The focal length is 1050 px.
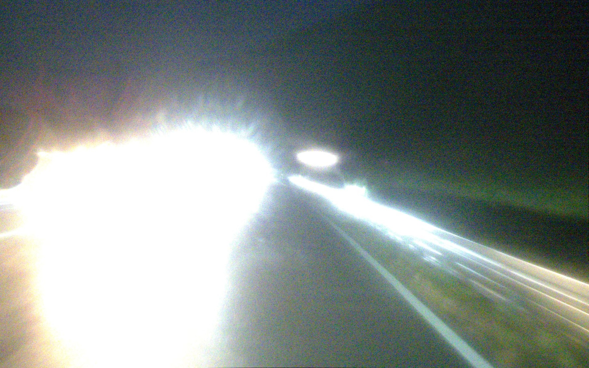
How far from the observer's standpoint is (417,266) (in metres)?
15.2

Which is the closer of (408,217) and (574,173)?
(574,173)

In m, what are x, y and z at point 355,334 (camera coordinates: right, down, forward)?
(0.59, 1.44, 9.84)

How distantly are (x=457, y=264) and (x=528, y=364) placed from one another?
5923mm

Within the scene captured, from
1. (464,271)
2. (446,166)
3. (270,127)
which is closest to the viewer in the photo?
(464,271)

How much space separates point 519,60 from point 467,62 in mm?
4388

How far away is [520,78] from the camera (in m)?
31.8

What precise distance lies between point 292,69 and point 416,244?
202 feet

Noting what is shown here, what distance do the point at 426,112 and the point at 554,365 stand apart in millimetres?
34122

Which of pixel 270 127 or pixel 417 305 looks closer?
pixel 417 305

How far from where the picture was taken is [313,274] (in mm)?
15092

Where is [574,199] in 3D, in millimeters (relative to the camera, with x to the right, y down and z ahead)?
(4832, 321, 18033)

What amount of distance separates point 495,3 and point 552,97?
1082 centimetres

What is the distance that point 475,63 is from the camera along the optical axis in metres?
37.3

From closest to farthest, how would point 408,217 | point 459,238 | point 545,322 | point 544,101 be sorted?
point 545,322 → point 459,238 → point 544,101 → point 408,217

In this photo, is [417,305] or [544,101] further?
[544,101]

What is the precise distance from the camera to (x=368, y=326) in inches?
411

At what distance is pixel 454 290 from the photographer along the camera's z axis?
12399 mm

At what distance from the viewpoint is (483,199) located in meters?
25.2

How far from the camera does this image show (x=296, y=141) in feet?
259

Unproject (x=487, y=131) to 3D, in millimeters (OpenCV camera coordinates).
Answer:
(6581, -1633, 35394)

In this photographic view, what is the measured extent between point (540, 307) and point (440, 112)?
32.8 meters

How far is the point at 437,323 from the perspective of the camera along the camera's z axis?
34.8 feet
